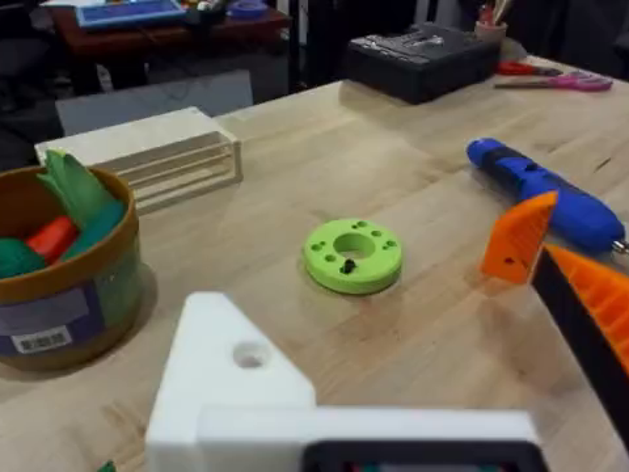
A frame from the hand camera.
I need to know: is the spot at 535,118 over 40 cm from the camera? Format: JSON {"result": true}
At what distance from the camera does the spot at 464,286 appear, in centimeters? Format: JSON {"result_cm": 42.1}
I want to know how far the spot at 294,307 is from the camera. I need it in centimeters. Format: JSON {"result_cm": 39.5}
